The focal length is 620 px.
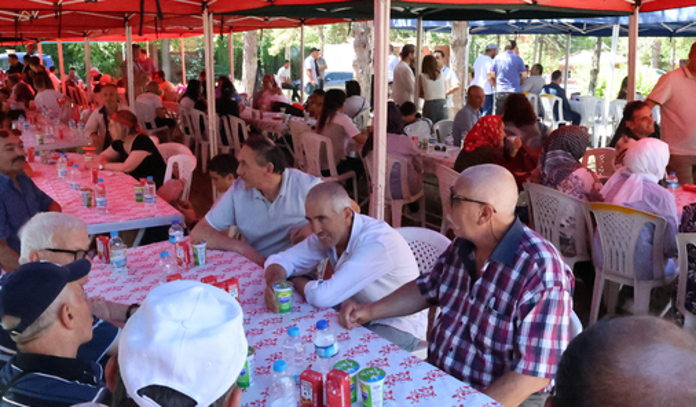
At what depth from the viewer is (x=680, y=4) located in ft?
22.5

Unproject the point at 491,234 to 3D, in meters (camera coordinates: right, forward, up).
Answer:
(0.54, 2.35, -0.12)

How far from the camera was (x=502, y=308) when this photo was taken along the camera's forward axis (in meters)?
2.25

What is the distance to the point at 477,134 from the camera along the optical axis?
18.4 feet

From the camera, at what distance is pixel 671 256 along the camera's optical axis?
4.06 meters

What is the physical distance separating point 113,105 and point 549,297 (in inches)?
249

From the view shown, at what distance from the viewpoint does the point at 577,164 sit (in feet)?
15.5

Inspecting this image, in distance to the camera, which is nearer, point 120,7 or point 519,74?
point 120,7

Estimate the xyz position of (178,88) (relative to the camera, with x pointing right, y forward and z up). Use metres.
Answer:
(-4.75, 17.24, 3.21)

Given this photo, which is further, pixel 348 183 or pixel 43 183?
pixel 348 183

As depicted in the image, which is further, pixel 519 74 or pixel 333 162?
pixel 519 74

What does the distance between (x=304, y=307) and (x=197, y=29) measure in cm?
1360

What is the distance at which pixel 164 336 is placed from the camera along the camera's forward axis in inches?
51.4

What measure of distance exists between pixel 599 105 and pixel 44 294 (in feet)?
42.8

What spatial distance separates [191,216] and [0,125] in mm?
2326

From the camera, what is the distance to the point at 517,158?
5559mm

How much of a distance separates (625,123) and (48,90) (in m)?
8.86

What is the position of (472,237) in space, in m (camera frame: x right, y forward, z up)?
(0.47, 2.39, -0.13)

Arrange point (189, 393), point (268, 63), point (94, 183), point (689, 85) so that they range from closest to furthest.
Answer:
point (189, 393) < point (94, 183) < point (689, 85) < point (268, 63)

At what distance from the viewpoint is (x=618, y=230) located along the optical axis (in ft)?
13.4

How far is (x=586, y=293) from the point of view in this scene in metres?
4.99

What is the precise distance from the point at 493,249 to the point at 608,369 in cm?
133

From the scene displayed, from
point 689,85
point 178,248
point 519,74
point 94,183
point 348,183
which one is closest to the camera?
point 178,248
